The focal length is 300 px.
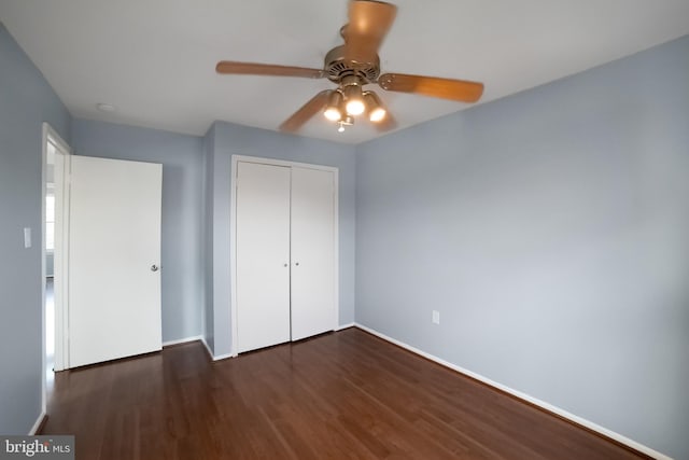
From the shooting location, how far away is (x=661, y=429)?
5.67ft

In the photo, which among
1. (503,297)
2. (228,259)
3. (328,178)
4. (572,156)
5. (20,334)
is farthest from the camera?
(328,178)

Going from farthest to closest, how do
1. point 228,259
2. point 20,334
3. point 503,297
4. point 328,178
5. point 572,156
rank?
1. point 328,178
2. point 228,259
3. point 503,297
4. point 572,156
5. point 20,334

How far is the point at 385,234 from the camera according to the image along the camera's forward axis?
3.53m

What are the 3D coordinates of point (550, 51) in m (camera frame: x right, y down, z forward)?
(1.22, -1.06, 1.80)

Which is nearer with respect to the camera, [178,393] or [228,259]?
[178,393]

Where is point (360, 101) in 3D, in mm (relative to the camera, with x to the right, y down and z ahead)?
(77, -632, 1501)

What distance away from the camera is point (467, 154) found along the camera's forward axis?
2689 mm

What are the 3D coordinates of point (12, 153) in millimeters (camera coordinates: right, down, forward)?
(-1813, -417, 1660)

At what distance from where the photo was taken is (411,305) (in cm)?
321

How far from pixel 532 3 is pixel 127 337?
4.03 meters

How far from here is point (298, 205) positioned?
3.52 meters

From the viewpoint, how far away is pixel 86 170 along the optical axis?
2824 mm

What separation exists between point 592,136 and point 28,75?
3.55 m

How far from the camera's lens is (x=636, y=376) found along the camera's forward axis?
182cm

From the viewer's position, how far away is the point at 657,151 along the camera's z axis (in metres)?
1.74

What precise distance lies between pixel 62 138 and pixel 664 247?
4313mm

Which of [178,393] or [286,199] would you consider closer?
[178,393]

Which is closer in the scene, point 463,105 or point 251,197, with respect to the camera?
point 463,105

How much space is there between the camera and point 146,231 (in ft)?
10.1

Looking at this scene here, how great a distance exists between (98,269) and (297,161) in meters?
2.23

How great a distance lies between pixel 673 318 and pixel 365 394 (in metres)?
1.98

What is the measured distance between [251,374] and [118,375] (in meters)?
1.16
